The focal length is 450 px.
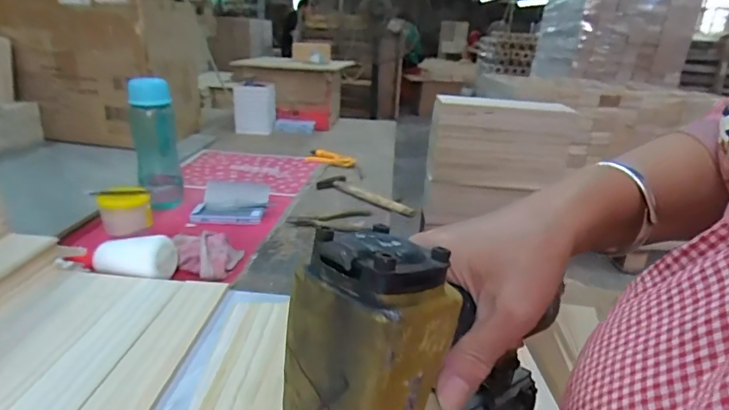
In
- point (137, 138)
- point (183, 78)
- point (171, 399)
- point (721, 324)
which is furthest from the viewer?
point (183, 78)

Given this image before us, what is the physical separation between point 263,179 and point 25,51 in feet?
2.217

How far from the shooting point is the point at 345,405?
0.176m

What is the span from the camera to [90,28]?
1015 millimetres

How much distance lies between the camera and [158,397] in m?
0.419

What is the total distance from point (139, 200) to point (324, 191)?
36.1 centimetres

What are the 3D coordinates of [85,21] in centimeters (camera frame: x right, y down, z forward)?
(-62.3, -40.9, 100.6)

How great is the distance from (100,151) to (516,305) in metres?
1.109

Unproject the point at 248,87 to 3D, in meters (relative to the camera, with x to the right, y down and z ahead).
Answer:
(-0.349, -0.355, 1.361)

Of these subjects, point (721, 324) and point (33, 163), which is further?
point (33, 163)

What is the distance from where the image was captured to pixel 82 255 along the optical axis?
2.124 ft

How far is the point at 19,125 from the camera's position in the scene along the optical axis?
108.6 cm

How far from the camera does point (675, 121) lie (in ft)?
7.493

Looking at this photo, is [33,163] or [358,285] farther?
[33,163]

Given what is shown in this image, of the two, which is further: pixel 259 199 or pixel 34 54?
pixel 34 54

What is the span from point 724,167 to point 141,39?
112.0 cm

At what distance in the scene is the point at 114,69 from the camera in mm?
1078

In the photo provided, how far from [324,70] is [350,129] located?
0.216 m

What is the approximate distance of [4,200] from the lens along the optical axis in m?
0.762

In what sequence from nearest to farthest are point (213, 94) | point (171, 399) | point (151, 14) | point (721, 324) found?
point (721, 324)
point (171, 399)
point (151, 14)
point (213, 94)

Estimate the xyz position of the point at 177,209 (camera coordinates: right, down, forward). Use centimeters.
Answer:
(-35.7, 0.9, 86.0)

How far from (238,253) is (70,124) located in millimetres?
741

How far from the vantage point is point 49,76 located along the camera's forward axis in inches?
44.57
